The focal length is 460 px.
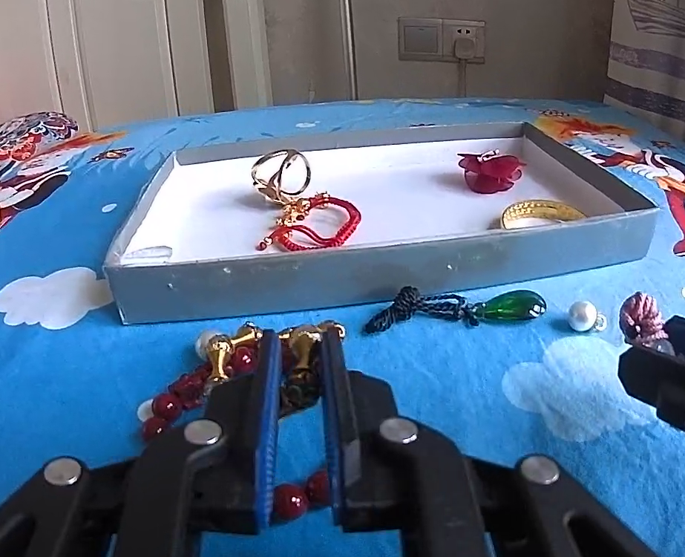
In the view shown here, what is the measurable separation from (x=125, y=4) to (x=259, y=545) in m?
0.991

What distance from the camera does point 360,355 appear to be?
0.604 feet

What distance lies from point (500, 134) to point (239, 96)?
627 mm

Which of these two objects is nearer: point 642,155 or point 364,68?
point 642,155

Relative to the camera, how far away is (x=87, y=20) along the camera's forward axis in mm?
764

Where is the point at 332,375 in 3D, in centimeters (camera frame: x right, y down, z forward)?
(-0.2, 2.1, 9.6)

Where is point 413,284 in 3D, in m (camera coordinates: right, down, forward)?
(0.032, 0.003, 0.207)

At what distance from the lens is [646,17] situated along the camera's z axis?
48.0 cm

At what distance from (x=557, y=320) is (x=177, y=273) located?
17.0 cm

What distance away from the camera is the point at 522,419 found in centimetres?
15.1

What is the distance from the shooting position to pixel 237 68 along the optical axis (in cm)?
79.3

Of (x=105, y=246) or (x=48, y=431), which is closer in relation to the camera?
(x=48, y=431)

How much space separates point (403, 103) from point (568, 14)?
528 millimetres

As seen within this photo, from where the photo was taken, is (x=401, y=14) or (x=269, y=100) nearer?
(x=401, y=14)

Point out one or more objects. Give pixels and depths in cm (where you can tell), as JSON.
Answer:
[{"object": "gold bead bracelet", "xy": [229, 349]}, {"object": "dark cord", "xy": [511, 306]}, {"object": "grey tray", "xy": [378, 271], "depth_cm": 19.9}, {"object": "gold bangle", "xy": [541, 213]}, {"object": "pearl", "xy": [583, 317], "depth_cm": 18.1}, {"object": "red cord bracelet", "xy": [315, 223]}]

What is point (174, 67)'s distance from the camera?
0.819 metres

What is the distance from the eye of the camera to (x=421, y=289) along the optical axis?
21.0cm

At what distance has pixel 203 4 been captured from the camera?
2.472 ft
